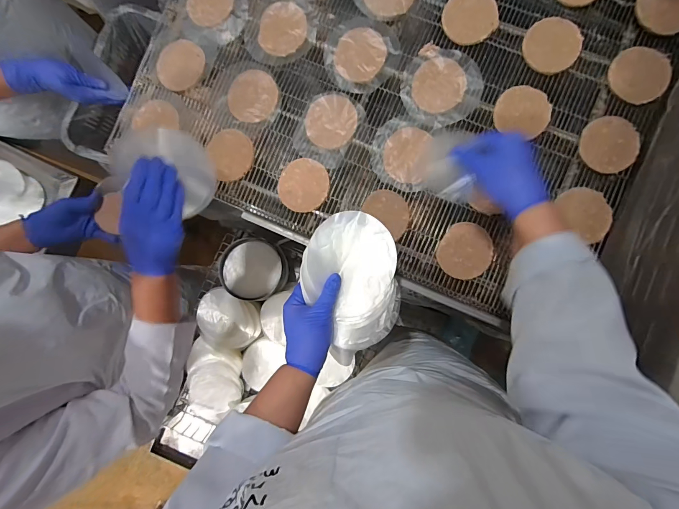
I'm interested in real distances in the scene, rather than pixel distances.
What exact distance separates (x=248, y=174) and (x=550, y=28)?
0.528 metres

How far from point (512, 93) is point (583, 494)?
53.3 centimetres

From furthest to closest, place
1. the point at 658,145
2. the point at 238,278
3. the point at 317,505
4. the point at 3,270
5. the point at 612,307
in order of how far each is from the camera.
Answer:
the point at 238,278, the point at 3,270, the point at 658,145, the point at 612,307, the point at 317,505

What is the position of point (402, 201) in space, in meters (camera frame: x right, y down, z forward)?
(0.098, -0.082, 0.524)

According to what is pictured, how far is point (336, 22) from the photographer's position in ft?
1.809

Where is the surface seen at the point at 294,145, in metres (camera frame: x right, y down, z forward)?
(-0.073, -0.178, 0.548)

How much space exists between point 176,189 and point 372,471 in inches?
16.41

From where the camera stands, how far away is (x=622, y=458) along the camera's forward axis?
0.232 m

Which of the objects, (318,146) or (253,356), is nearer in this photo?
(318,146)

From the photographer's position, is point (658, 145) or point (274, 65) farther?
point (274, 65)

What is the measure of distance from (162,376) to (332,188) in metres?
0.391

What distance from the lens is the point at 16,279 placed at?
51.3 cm

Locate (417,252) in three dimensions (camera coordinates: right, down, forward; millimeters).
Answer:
(121, -4, 527)

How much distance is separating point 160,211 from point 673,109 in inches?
27.14

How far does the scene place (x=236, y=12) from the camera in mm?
565

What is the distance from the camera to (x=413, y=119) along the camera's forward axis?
0.539 meters

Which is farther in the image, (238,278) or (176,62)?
(238,278)

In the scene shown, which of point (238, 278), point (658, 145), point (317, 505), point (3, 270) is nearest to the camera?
point (317, 505)

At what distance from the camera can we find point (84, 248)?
84.6 cm

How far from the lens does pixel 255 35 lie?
0.562 meters

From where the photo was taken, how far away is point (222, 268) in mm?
777

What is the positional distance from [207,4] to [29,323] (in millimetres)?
567

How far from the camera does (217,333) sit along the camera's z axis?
0.799 meters
